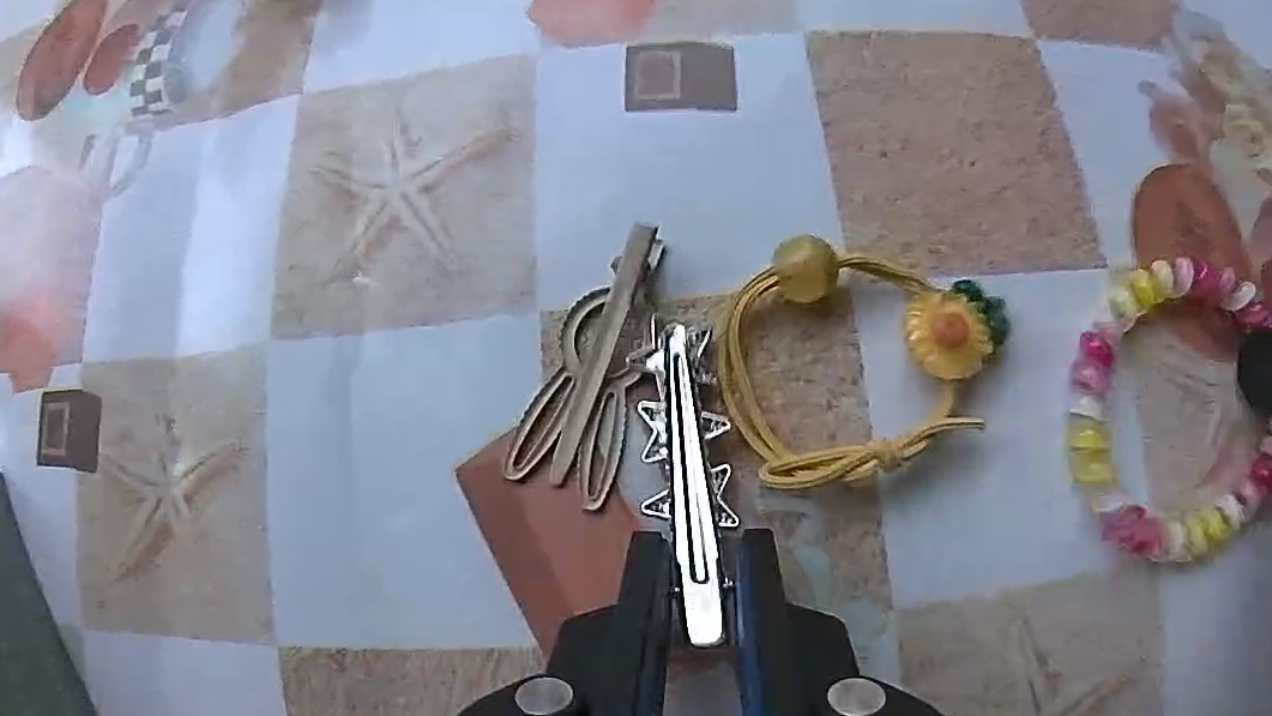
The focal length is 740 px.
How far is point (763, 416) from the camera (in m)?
0.143
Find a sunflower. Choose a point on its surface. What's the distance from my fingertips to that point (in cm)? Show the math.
Where the fingertips would meet: at (703, 556), depth ≈ 13.1 cm
Sunflower: at (952, 330), depth ≈ 14.1 cm
Forward = object depth - fingertip depth = 14.1 - 13.1 = 1.0 cm
Right of the fingertips ≈ 4.9 cm
Down from the fingertips ≈ -4.1 cm
Total distance = √(forward² + right² + down²) = √(1.0² + 4.9² + (-4.1)²) = 6.5 cm
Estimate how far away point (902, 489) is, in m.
0.142
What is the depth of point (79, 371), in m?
0.140
